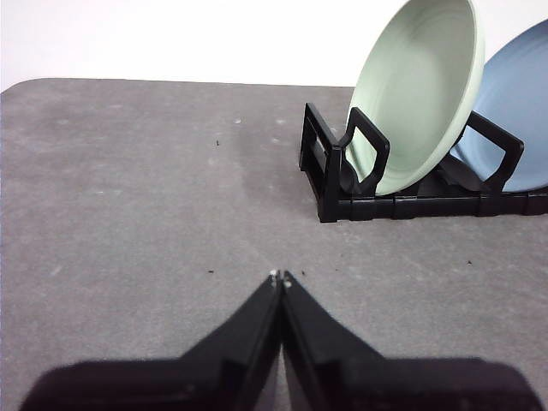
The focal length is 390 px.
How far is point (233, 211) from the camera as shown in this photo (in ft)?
1.238

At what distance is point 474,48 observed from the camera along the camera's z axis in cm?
28.9

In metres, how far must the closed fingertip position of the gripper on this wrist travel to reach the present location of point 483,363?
0.081

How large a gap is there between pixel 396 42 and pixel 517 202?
212mm

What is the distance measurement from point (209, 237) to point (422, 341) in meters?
0.187

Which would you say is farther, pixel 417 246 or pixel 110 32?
pixel 110 32

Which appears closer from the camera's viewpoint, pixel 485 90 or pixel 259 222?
pixel 259 222

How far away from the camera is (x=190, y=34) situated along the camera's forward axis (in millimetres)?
700

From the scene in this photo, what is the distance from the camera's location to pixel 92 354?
0.238 m

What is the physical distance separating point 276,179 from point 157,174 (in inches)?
5.19

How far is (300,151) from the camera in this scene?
50.6cm

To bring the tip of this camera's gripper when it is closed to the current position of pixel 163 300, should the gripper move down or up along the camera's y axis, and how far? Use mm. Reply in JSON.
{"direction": "down", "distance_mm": 40}

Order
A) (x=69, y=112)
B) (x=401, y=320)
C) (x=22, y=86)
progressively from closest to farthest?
(x=401, y=320) < (x=69, y=112) < (x=22, y=86)

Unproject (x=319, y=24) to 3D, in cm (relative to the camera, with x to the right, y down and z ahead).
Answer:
(7.2, -33.5, 72.1)

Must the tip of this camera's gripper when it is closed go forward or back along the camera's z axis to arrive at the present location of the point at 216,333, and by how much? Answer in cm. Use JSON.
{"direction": "back", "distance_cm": 4.3}

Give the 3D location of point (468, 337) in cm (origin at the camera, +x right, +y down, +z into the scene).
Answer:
(12.9, 9.0, 26.7)

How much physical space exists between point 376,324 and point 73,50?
0.699 m

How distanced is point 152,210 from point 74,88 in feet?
1.373

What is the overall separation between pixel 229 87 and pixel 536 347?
24.19 inches

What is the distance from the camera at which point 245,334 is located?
8.8cm

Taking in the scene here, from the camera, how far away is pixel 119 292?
280mm

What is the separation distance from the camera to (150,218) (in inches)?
14.08

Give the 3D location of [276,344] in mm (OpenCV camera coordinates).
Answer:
(-1, 41, 114)

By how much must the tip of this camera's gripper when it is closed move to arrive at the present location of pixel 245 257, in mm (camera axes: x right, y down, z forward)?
(-29, 16, 189)

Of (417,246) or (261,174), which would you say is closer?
(417,246)

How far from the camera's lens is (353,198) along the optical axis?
37.5 cm

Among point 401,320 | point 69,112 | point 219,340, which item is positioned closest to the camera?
point 219,340
